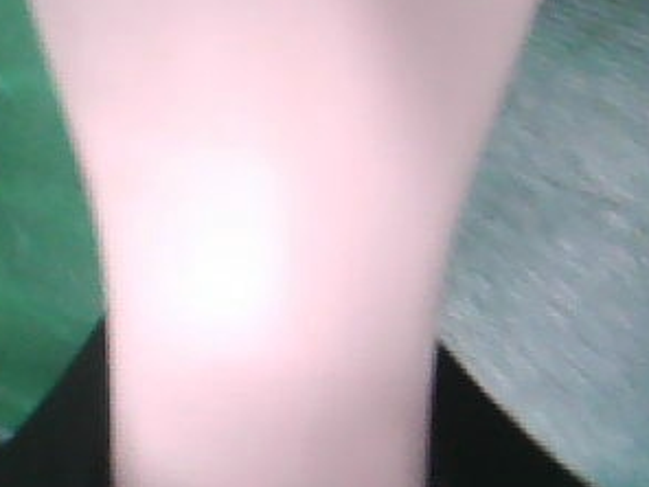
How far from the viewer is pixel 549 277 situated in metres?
0.157

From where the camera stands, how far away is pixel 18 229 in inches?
6.34

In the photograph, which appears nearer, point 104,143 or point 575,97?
point 104,143

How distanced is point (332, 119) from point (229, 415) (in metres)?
0.025

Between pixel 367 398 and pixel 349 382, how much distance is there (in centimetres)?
1.2

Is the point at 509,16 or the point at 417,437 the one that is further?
the point at 509,16

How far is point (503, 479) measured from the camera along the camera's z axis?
0.275 feet

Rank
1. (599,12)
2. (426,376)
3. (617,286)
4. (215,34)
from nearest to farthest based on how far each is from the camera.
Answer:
1. (215,34)
2. (426,376)
3. (599,12)
4. (617,286)

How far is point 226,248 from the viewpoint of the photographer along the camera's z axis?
8.2cm

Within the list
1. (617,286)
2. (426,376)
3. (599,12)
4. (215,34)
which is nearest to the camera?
(215,34)

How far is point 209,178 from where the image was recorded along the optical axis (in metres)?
0.080

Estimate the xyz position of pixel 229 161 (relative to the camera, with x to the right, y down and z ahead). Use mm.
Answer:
(-7, -6, 80)

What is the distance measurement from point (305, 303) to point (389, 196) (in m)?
0.010

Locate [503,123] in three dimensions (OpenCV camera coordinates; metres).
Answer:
(0.023, -0.016, 0.144)

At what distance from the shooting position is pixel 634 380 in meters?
0.166

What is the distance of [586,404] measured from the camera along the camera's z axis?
0.170 metres

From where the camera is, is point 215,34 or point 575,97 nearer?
point 215,34

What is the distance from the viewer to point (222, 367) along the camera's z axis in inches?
3.35

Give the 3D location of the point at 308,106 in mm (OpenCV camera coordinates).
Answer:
(-1, -10, 79)

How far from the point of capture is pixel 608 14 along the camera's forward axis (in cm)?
13.2

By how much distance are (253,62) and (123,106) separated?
1.1cm

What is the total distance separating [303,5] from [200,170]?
1.4cm

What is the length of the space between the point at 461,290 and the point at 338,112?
8.4cm
